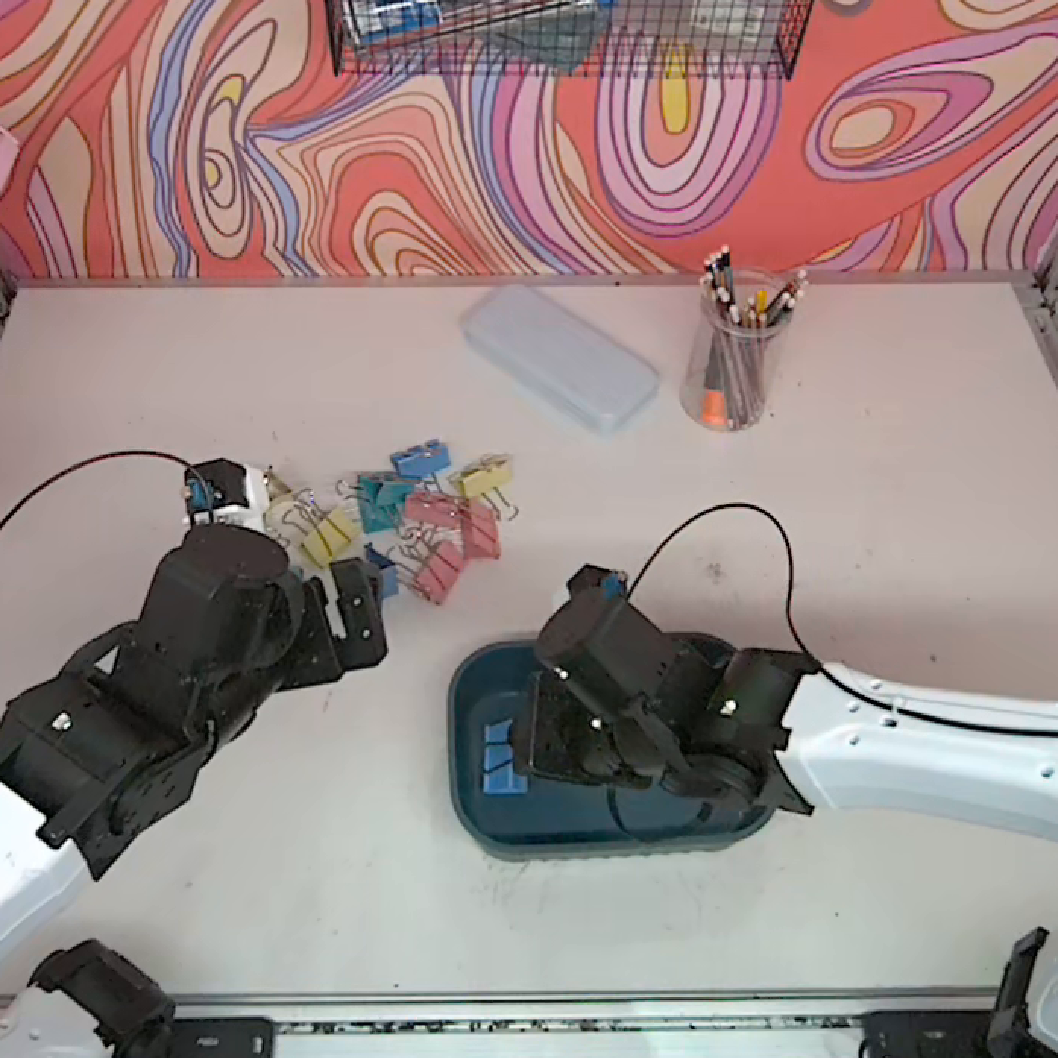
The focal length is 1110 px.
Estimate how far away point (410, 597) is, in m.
0.98
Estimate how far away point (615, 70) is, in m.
1.08
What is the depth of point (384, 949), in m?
0.81
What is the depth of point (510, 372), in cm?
113.7
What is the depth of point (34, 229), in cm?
120.2
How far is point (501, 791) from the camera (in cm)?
84.7
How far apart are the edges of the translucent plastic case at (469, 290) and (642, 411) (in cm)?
23.7
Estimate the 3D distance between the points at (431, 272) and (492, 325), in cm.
12.1
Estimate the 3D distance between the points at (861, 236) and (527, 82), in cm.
42.4
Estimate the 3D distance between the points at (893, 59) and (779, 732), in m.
0.73
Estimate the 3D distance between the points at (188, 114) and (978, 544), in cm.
85.7
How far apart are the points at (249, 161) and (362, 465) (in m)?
0.34
